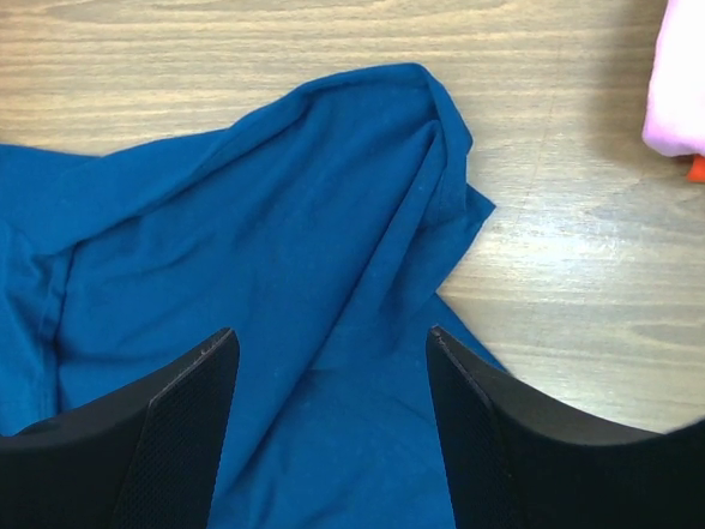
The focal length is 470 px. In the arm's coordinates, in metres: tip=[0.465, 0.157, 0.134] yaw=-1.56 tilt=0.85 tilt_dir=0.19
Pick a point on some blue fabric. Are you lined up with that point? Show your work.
Blue fabric: at (306, 226)
Where the gripper would land if lowered straight down: (378, 305)
Gap right in the image ≈ -0.040 m
Gap up in the image ≈ 0.043 m
Image right, in the arm's axes = (cos(yaw), sin(yaw)) = (cos(-1.56), sin(-1.56)) = (0.011, -1.000)
Image up, in the arm's axes = (-sin(yaw), cos(yaw)) = (1.000, 0.011)
Move = gap right × image right + gap up × image up = -0.040 × (0.011, -1.000) + 0.043 × (1.000, 0.011) = (0.043, 0.040) m
Goal = tip + move = (0.465, 0.157) + (0.043, 0.040) = (0.508, 0.197) m
Length of the move = √(0.043² + 0.040²) = 0.059 m
Lined up (within 0.02 m)? 0.059 ≥ 0.02, so no
